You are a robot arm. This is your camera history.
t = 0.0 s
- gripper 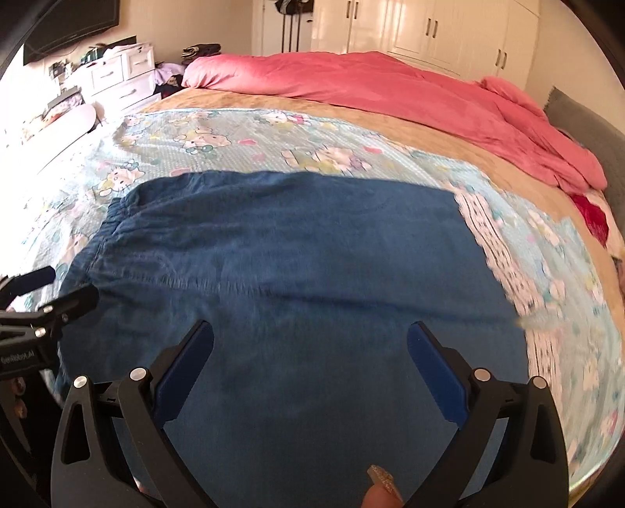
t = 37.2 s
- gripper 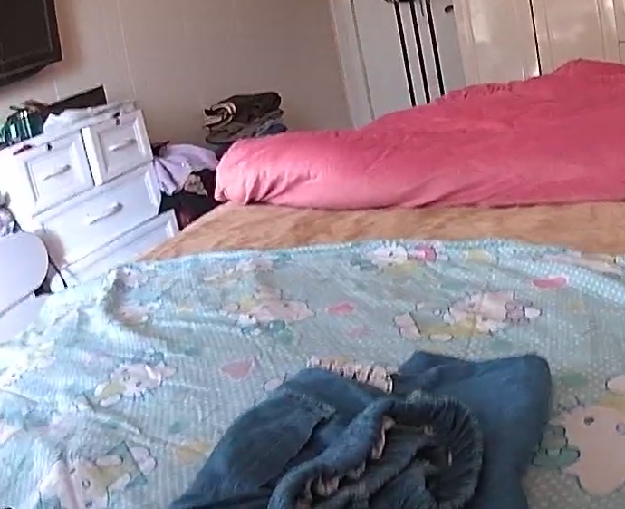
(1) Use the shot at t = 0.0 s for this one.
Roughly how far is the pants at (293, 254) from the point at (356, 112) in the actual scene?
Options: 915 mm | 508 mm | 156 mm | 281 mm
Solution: 508 mm
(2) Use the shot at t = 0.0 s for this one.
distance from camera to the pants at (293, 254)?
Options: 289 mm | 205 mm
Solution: 205 mm
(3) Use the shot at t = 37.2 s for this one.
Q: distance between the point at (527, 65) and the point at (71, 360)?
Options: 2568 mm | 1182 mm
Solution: 2568 mm
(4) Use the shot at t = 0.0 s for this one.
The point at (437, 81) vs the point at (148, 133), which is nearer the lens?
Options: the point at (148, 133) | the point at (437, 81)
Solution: the point at (148, 133)
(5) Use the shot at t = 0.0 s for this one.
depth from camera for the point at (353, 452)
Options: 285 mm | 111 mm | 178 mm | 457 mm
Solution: 111 mm
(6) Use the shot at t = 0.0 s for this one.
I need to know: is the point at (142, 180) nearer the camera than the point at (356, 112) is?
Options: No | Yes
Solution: Yes
